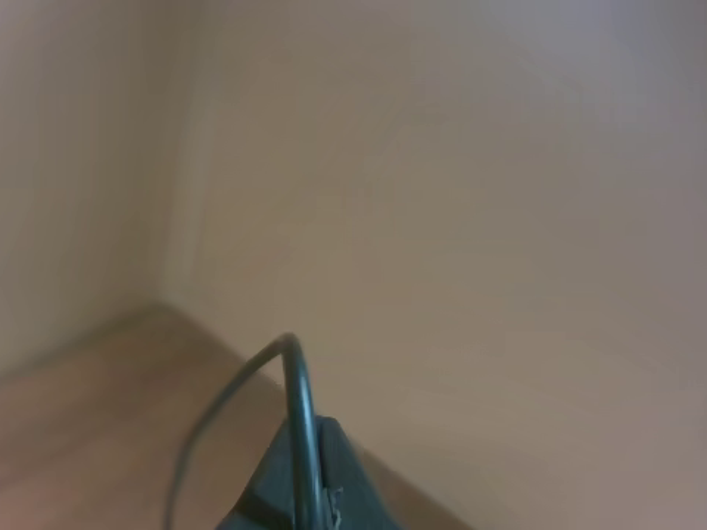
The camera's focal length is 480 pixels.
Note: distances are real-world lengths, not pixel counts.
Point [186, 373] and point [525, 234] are 496 millimeters apart.
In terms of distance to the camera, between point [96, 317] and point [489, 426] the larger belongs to point [96, 317].
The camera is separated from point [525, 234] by 487 millimeters.
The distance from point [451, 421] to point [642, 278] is 268 millimeters.
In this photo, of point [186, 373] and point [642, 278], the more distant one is point [186, 373].
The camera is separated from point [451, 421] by 592 millimeters.
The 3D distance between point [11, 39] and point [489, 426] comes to 638 millimeters.
